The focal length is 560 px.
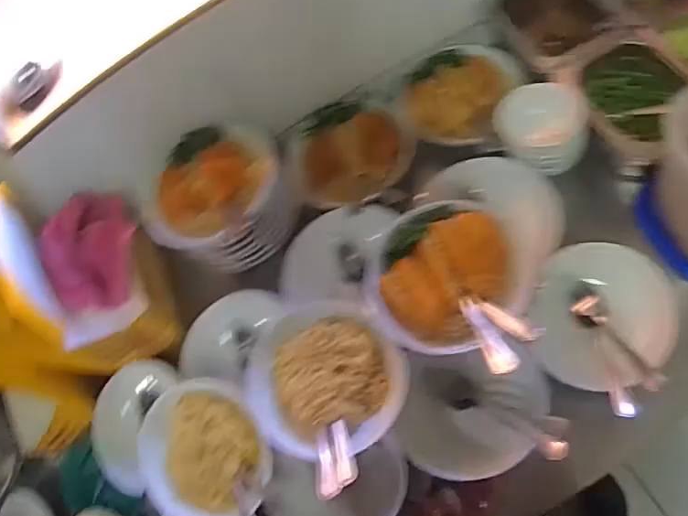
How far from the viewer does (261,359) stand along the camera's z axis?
62.2cm

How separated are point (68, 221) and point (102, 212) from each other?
0.051m

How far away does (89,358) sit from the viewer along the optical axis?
63.1 cm

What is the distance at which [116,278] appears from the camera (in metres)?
0.674

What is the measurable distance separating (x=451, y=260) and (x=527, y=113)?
8.03 inches

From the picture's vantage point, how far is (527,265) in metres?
0.587

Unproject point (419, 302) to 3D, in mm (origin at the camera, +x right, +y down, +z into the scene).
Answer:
(78, 46, 581)

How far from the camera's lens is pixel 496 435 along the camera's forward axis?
1.888ft

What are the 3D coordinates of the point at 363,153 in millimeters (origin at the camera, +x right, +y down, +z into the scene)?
(25, -143, 769)

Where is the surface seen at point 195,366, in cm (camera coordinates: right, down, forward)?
(-19.6, 13.8, 70.3)

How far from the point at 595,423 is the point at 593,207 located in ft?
1.046

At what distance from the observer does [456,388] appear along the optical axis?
602 mm

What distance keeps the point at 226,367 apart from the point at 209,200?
0.703 ft

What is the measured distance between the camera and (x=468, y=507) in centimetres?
56.6

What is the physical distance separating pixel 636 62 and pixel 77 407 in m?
0.919

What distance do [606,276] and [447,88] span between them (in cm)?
33.7

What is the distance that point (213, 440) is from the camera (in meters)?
0.601

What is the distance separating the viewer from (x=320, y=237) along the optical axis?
2.380 feet
